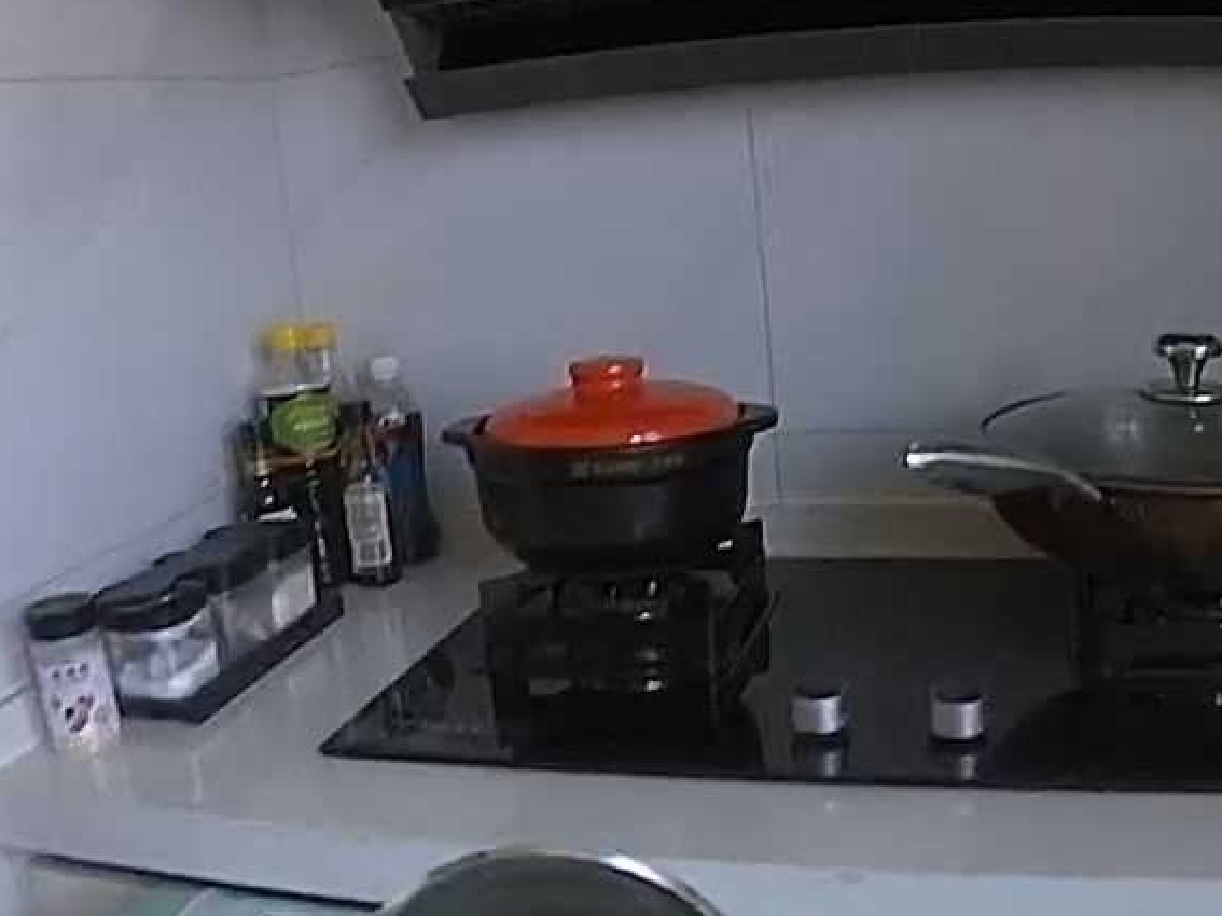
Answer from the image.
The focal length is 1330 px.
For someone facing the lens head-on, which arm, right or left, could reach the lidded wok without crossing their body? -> Left.
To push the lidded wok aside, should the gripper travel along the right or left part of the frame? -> Right.
